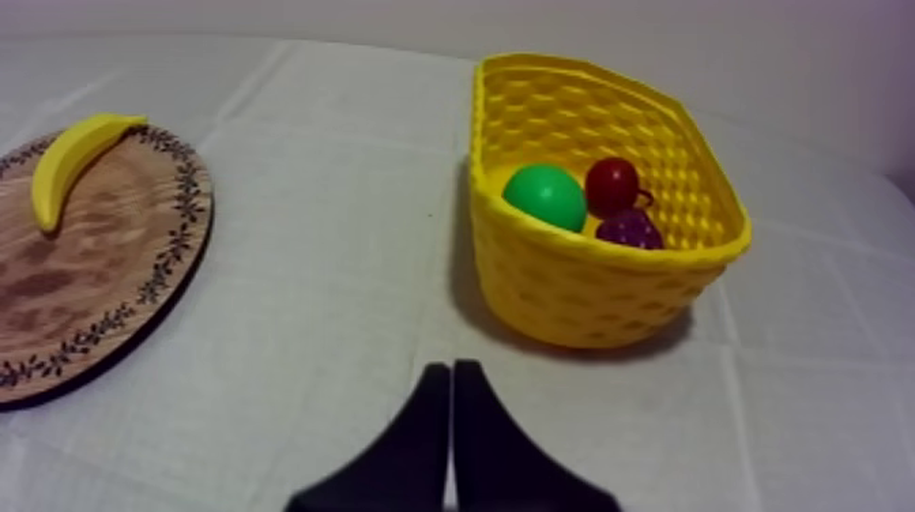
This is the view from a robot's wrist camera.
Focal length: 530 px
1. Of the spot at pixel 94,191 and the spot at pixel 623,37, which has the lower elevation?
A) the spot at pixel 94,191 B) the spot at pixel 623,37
A
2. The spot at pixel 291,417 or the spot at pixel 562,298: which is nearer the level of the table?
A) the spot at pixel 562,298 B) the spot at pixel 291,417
B
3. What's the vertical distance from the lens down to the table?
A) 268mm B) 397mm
A
